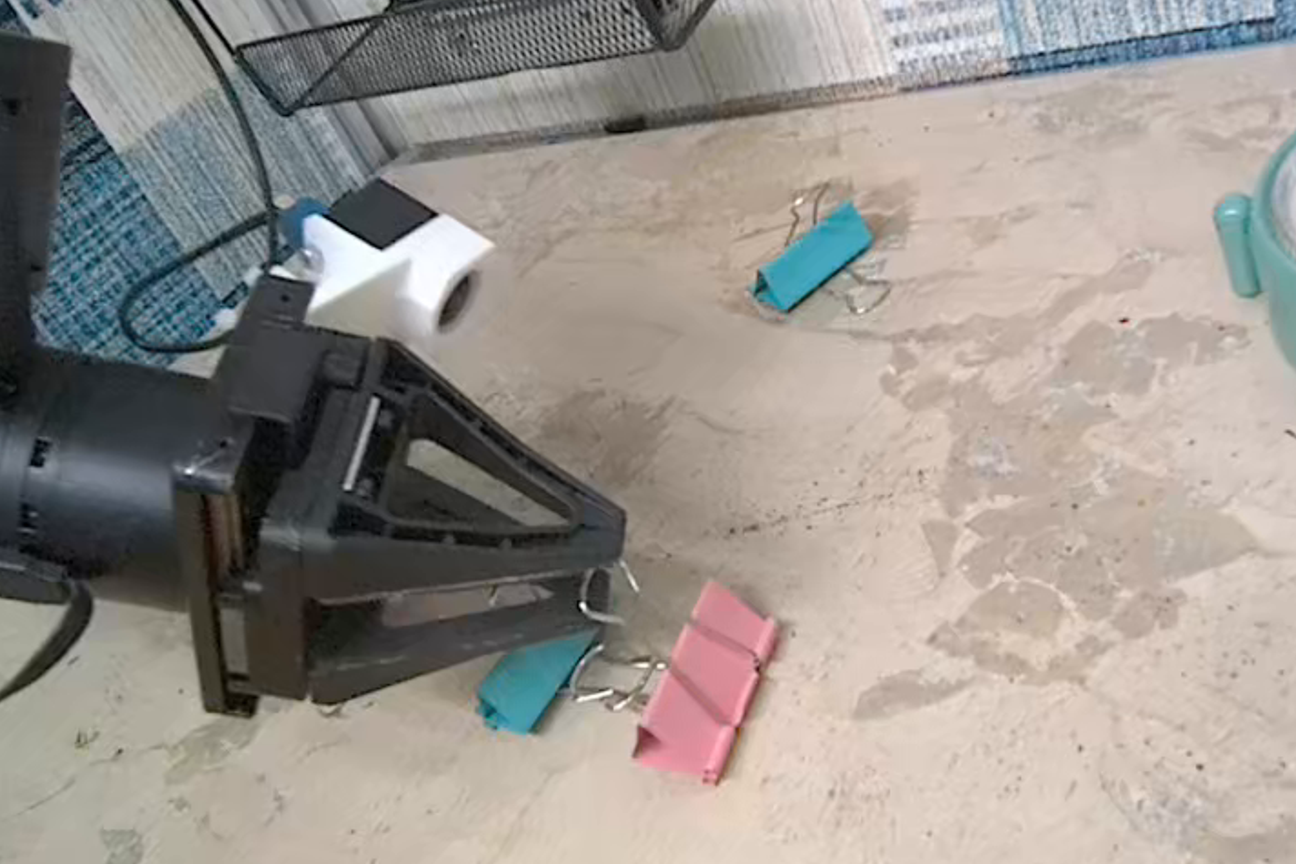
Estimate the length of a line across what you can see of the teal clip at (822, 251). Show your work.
Physical size ≈ 5.7 cm
Opposite edges: (759, 301), (864, 219)
Apparent size = √((864 − 759)² + (301 − 219)²) = 133 px
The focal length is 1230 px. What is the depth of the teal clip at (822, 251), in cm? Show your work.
Distance from the camera = focal length × physical size ÷ apparent size = 1230 × 5.7 ÷ 133 = 52.7 cm
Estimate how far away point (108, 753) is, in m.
0.47
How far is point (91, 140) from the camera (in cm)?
77.6
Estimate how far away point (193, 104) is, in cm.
82.7
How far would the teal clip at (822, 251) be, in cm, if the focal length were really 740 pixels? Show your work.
Distance from the camera = focal length × physical size ÷ apparent size = 740 × 5.7 ÷ 133 = 31.7 cm
